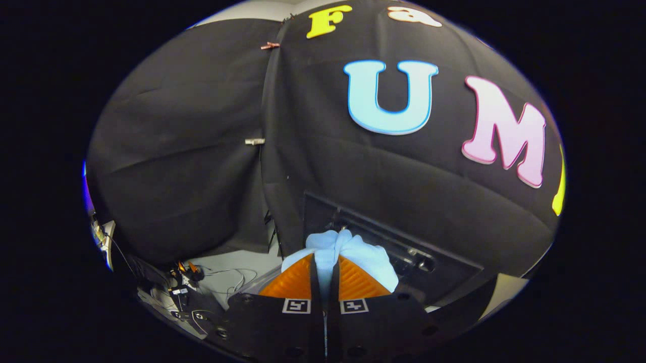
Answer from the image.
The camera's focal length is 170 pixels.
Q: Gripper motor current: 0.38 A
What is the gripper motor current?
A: 0.38 A
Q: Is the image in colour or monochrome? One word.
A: Colour
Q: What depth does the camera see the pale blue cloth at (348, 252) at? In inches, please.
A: Seen from the camera, the pale blue cloth at (348, 252) lies at a depth of 5.4 in.
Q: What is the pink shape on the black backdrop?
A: A letter M
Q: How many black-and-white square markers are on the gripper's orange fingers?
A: There are two square markers.
